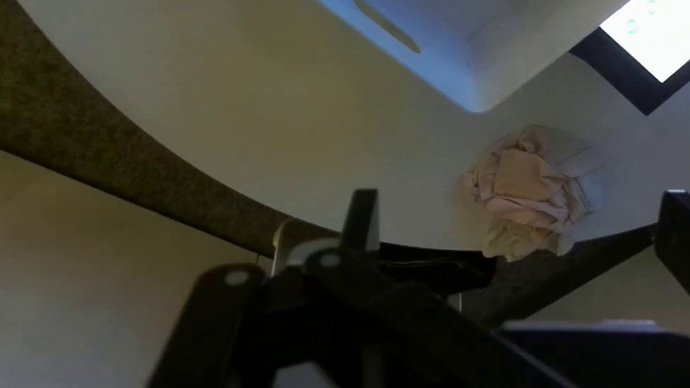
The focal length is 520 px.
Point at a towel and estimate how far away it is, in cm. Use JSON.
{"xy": [534, 177], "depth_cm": 85.5}
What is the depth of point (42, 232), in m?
1.557
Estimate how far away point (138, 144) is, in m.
1.725
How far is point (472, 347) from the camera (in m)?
0.082
